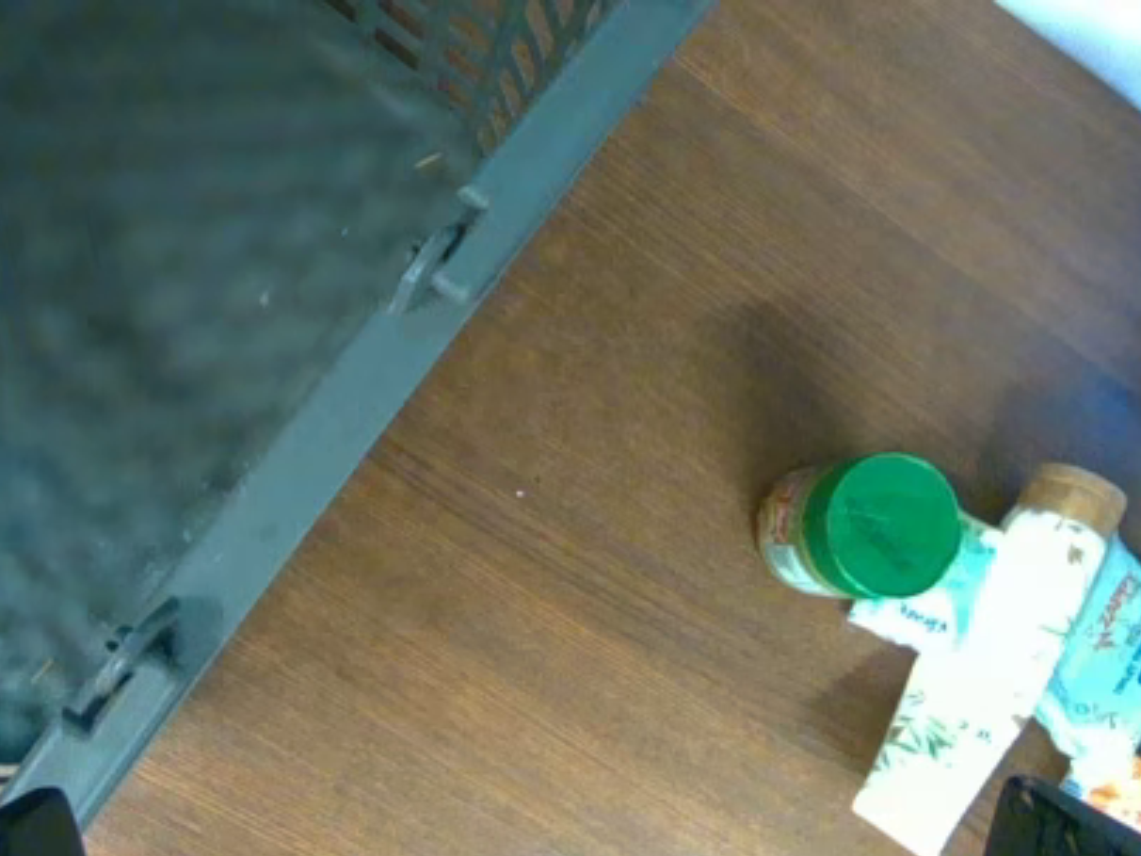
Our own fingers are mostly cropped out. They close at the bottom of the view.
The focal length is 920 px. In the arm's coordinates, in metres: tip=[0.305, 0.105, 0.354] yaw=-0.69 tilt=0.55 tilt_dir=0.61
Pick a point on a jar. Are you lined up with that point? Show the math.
Jar: at (857, 526)
Where the gripper would land: (423, 629)
Offset right in the picture ≈ 0.187 m
Offset up in the picture ≈ 0.049 m
Picture right, in the arm's axes = (cos(yaw), sin(yaw)) = (cos(-0.69), sin(-0.69)) = (0.771, -0.637)
Picture up, in the arm's axes = (-sin(yaw), cos(yaw)) = (0.637, 0.771)
Move = offset right · picture right + offset up · picture up = 0.187 · (0.771, -0.637) + 0.049 · (0.637, 0.771) = (0.175, -0.081) m
Target = tip + move = (0.305, 0.105) + (0.175, -0.081) = (0.480, 0.024) m
Distance to move = √(0.175² + (-0.081)²) = 0.193 m
Lined up (within 0.02 m)? 0.193 ≥ 0.02, so no
